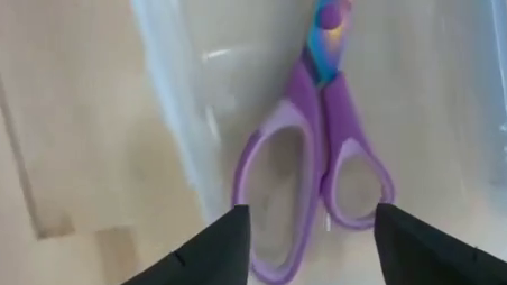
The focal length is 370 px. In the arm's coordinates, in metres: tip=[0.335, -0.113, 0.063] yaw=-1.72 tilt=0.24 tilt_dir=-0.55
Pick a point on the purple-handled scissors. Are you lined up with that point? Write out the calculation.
Purple-handled scissors: pixel (315, 154)
Spot straight below the gripper: (295, 182)
Offset right in the picture ≈ 0.009 m
Offset up in the picture ≈ 0.014 m
Picture right, in the arm's axes = (cos(yaw), sin(yaw)) = (cos(-1.72), sin(-1.72)) = (-0.149, -0.989)
Picture up, in the arm's axes = (-sin(yaw), cos(yaw)) = (0.989, -0.149)
Move = offset right × picture right + offset up × picture up = 0.009 × (-0.149, -0.989) + 0.014 × (0.989, -0.149) = (0.013, -0.011) m
Target = tip + move = (0.335, -0.113) + (0.013, -0.011) = (0.348, -0.124) m
Distance to move = √(0.013² + (-0.011)²) = 0.017 m
Lined up (within 0.02 m)? 0.017 < 0.02, so yes
